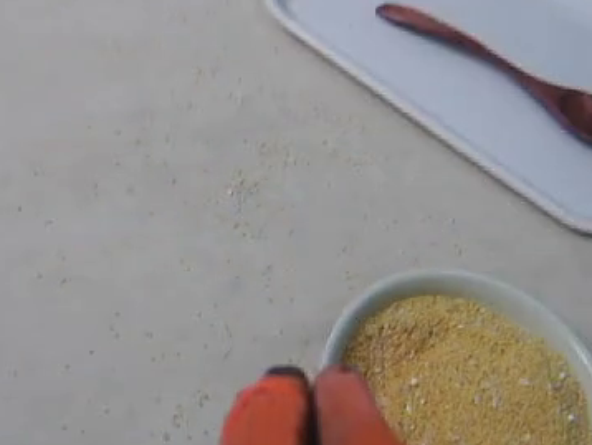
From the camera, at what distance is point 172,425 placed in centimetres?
35.6

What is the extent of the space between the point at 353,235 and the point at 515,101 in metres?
0.154

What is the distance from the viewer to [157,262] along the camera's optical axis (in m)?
0.398

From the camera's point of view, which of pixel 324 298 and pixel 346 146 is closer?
pixel 324 298

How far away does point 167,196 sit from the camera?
419 millimetres

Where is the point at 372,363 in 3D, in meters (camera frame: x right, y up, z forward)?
(0.033, -0.059, 0.345)

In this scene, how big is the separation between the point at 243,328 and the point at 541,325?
0.137 meters

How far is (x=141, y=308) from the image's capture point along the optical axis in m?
0.383

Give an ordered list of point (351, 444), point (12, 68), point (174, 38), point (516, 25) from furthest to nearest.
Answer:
point (516, 25)
point (174, 38)
point (12, 68)
point (351, 444)

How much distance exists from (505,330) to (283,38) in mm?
230

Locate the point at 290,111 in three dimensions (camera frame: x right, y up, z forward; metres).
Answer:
(-0.003, 0.064, 0.466)

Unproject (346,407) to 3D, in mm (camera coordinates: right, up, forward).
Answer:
(6, -23, 102)

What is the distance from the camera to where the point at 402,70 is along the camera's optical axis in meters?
0.499

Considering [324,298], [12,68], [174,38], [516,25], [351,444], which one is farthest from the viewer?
[516,25]

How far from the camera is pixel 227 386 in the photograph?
37.1 cm

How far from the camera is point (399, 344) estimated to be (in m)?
0.353

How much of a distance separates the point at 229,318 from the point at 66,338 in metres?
0.074

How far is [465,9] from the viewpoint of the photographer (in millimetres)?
542

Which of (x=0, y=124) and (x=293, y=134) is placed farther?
(x=293, y=134)

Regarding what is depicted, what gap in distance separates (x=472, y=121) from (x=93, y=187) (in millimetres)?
226

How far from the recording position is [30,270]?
38.3cm

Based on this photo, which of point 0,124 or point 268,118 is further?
point 268,118
